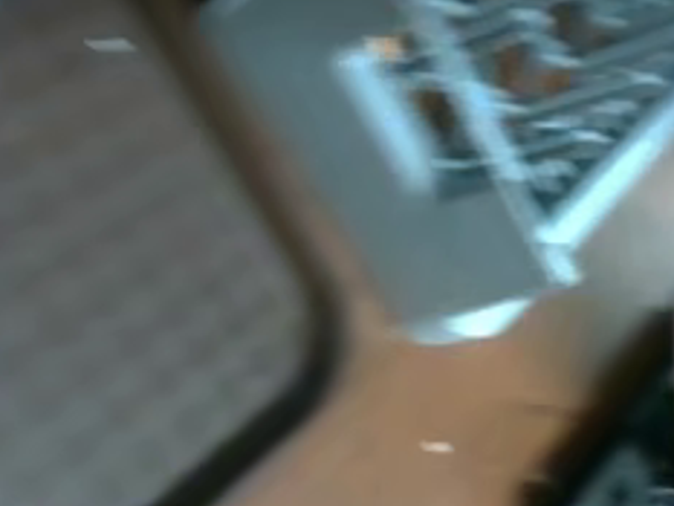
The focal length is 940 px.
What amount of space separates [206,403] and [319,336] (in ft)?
0.17

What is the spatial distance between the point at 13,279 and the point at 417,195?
13.6 centimetres

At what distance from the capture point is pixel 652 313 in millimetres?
521

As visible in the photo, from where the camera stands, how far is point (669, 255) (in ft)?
1.76

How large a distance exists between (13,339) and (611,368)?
30.0 centimetres

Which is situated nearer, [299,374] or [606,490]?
[299,374]

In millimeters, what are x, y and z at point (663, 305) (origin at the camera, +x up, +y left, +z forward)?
(-30, -190, 528)

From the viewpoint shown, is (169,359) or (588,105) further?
(588,105)

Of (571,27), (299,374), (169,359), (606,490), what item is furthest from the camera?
(571,27)

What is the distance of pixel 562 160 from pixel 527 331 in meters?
0.09

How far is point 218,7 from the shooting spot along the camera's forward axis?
36.7 centimetres

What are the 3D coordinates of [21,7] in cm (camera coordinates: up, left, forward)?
(8.0, 9.9, 34.2)

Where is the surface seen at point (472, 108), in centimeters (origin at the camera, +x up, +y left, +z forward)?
(4.9, -4.6, 31.9)

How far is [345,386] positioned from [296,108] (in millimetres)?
112

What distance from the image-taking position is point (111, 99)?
0.35 metres

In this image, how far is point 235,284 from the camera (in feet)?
1.22

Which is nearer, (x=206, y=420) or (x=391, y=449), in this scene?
(x=206, y=420)

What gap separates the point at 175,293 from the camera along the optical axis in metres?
0.36

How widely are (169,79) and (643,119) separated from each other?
0.835ft

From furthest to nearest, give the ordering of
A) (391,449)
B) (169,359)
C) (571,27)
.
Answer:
(571,27) → (391,449) → (169,359)

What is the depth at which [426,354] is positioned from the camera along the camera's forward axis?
0.42 meters

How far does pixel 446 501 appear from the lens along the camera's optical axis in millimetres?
421

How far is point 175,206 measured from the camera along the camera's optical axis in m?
0.36
